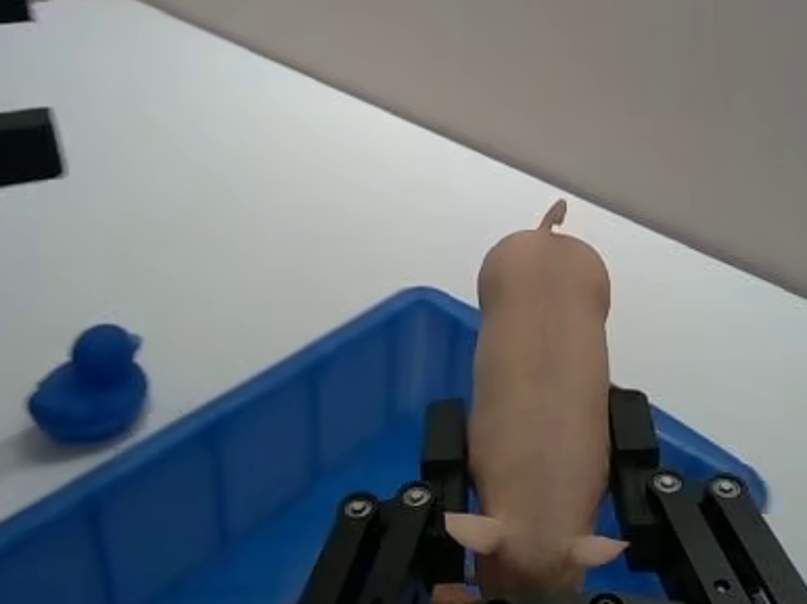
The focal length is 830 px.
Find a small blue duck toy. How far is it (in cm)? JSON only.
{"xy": [90, 400], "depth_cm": 36.1}
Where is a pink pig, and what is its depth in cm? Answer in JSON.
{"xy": [542, 358], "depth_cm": 16.6}
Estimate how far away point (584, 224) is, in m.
0.582
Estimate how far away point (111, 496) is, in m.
0.266
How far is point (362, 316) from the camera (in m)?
0.356
